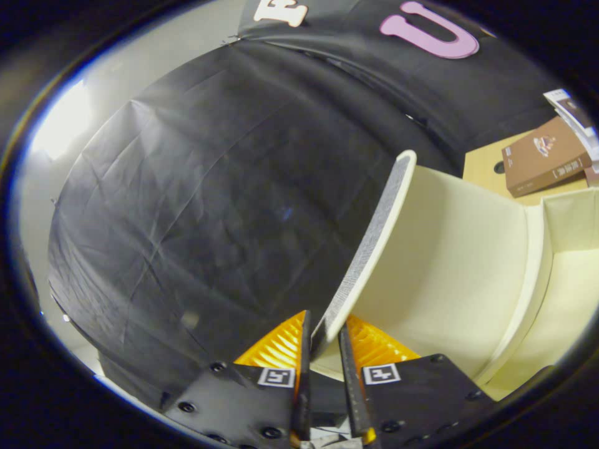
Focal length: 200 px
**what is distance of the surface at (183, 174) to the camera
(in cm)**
53.8

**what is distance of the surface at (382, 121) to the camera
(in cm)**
60.7

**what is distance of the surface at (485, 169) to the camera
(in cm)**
39.9

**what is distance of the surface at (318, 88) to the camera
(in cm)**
60.1

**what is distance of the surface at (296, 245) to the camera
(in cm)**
54.2

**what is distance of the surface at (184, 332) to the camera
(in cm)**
48.0

